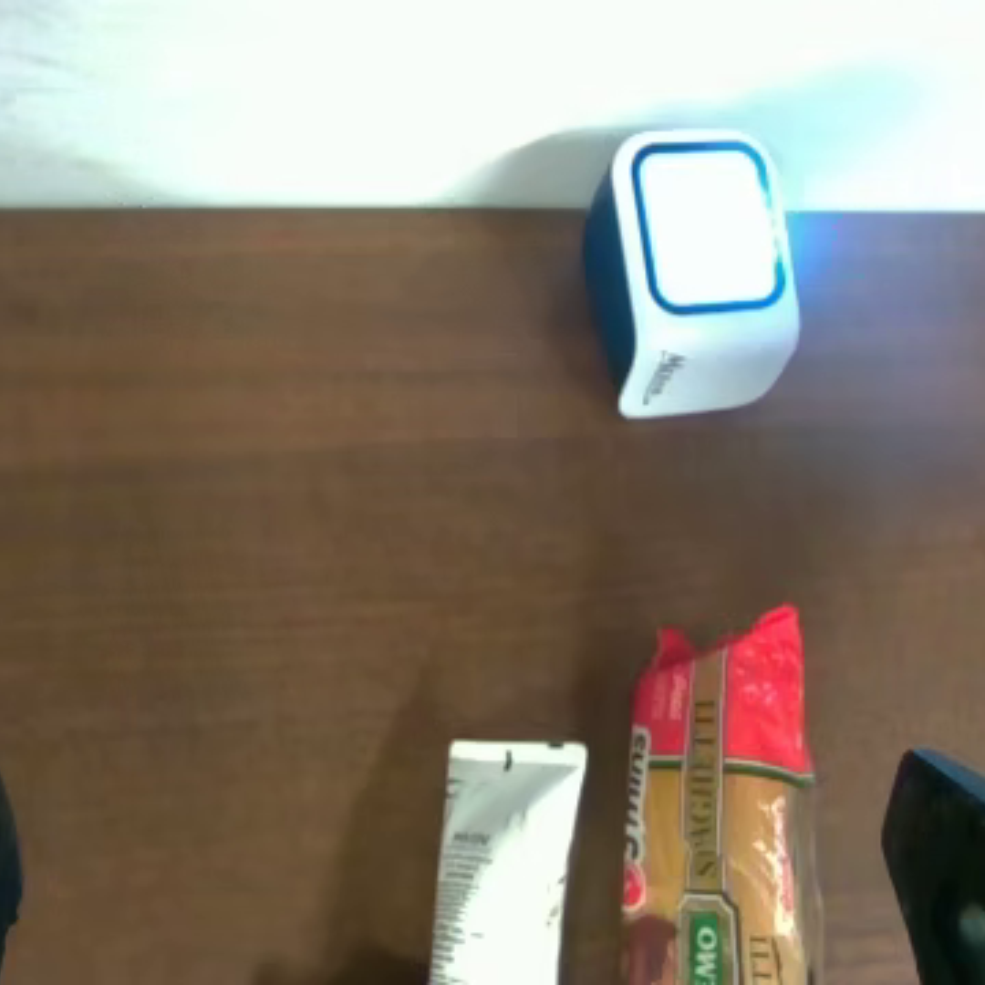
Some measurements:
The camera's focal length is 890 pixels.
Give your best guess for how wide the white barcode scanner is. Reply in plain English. About 10.3 centimeters across.
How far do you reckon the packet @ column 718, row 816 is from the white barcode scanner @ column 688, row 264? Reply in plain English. They're about 25.9 centimeters apart.
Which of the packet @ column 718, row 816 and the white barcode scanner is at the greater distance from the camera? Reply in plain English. That would be the white barcode scanner.
